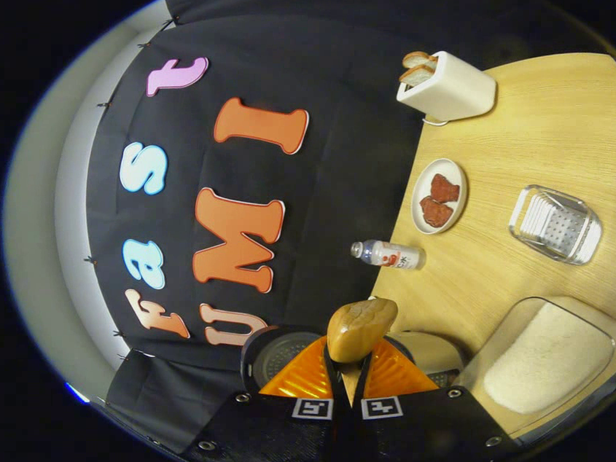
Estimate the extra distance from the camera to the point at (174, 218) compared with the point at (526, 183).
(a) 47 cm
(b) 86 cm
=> a
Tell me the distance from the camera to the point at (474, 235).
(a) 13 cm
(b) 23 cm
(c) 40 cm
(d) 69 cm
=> c
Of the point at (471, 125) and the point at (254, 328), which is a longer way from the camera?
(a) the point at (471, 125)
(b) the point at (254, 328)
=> b
